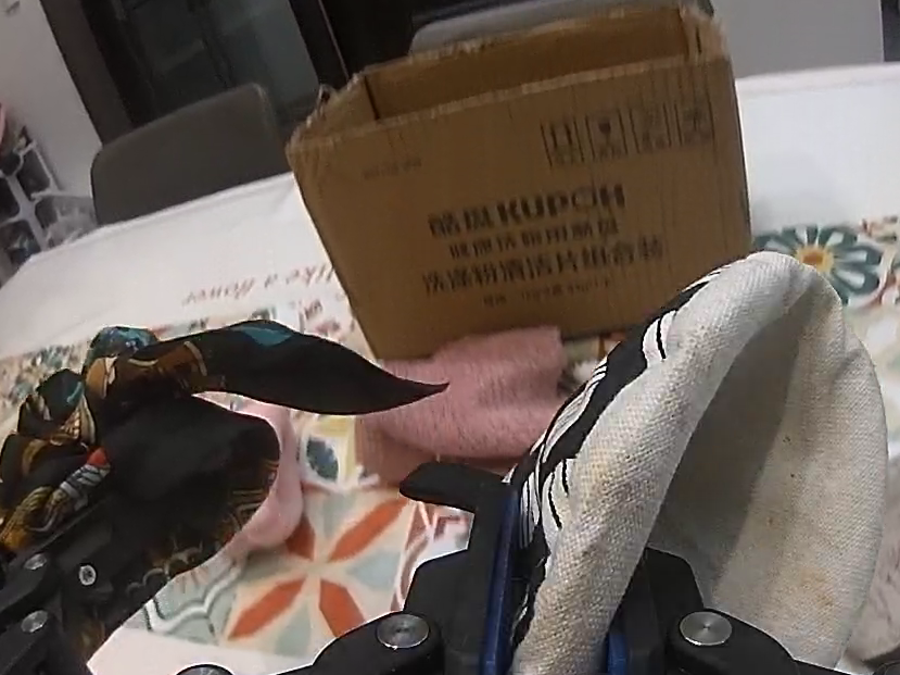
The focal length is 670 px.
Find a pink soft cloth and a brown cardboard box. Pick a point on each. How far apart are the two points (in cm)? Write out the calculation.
Pink soft cloth: at (498, 402), depth: about 32.2 cm
Brown cardboard box: at (559, 172), depth: about 32.1 cm
Gap across the image: about 11.6 cm
Depth gap = 32.2 - 32.1 = 0.1 cm
Straight-line distance = sqrt(gap across the image^2 + depth gap^2) = sqrt(11.6^2 + 0.1^2) = 11.6 cm
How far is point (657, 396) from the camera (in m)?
0.090
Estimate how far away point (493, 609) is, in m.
0.086
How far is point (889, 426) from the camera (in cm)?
28.7
